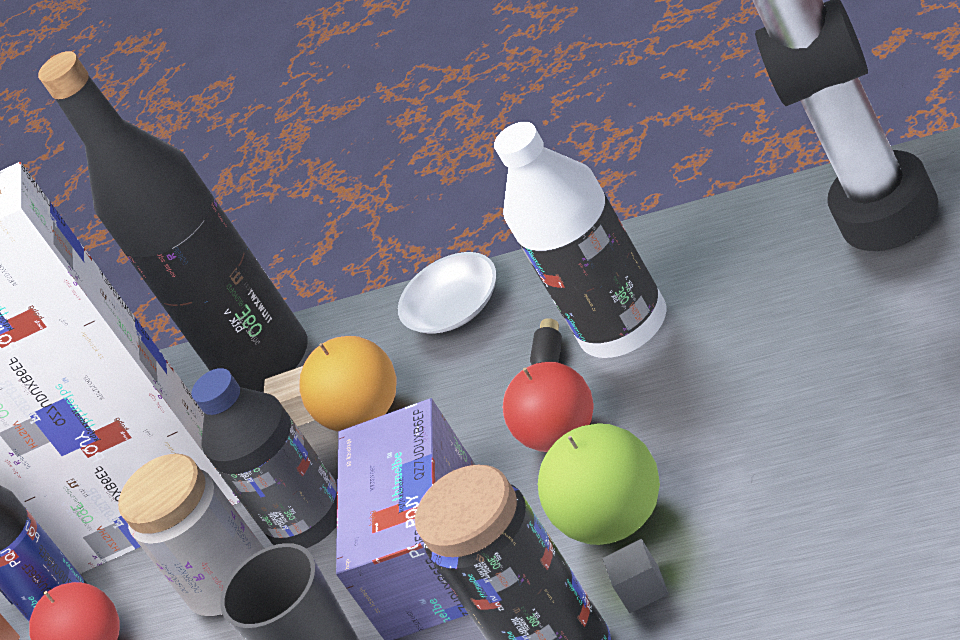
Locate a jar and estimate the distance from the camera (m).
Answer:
(187,528), 1.863 m

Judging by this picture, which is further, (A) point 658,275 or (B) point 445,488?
(A) point 658,275

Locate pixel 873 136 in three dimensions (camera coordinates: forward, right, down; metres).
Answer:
(1.842, 0.259, -0.121)

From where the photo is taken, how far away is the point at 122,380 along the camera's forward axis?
1.915 m

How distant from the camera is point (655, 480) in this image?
5.834ft

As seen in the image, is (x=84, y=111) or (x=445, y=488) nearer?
(x=445, y=488)

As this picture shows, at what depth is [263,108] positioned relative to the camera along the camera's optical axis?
4025 millimetres

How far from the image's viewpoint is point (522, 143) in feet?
6.023

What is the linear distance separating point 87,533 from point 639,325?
424 millimetres

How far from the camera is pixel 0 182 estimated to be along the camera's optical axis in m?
1.849

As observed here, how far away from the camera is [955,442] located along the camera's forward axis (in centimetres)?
173.3

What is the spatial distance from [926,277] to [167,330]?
6.646ft

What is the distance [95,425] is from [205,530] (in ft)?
0.411

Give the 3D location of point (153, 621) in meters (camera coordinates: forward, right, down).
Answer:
(1.949, -0.227, 0.210)

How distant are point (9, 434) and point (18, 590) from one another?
111mm

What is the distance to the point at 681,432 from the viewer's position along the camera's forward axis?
6.062 feet

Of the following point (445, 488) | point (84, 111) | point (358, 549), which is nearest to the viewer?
point (445, 488)

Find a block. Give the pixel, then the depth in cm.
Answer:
(635, 576), 173.5 cm

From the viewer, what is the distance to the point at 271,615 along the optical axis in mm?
1802
